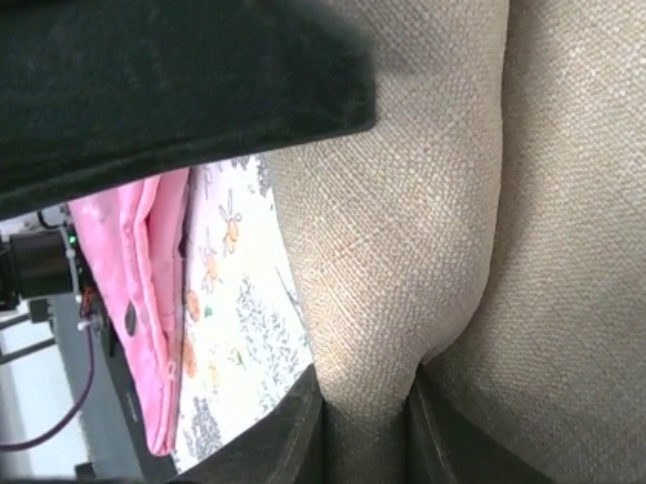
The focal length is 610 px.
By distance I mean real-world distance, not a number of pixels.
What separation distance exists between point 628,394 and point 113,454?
671mm

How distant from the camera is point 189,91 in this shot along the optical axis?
77mm

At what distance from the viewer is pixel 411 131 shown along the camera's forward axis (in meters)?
0.101

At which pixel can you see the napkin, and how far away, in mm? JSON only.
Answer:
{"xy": [620, 154], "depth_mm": 94}

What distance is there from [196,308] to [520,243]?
0.751 feet

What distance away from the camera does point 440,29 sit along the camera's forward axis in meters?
0.097

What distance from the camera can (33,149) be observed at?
0.080 meters

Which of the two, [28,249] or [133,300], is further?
[28,249]

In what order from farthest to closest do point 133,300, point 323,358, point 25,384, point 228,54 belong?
point 25,384 > point 133,300 > point 323,358 > point 228,54

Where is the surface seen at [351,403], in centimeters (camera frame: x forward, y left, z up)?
(11.5, -0.6, -3.1)

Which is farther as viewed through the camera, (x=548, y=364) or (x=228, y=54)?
(x=548, y=364)

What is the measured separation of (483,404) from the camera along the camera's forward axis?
126 mm

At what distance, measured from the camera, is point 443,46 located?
0.320 feet

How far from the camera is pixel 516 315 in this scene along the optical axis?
0.116 meters

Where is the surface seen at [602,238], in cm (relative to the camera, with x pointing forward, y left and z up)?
(9.8, -4.7, 0.1)

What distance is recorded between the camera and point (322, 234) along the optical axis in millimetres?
113

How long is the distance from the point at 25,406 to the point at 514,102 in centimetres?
290.8

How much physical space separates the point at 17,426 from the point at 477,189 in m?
2.908
